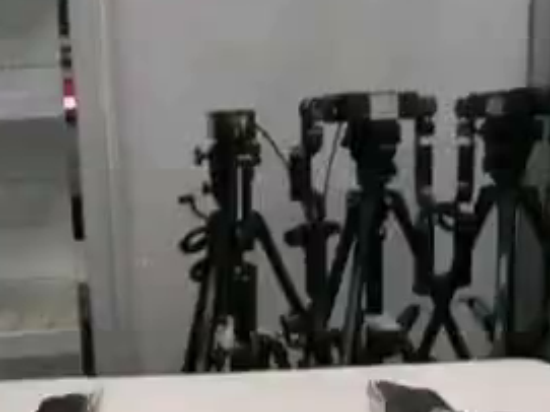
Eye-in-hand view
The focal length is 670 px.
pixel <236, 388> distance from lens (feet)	2.0
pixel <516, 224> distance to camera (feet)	4.4
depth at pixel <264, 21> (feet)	5.4
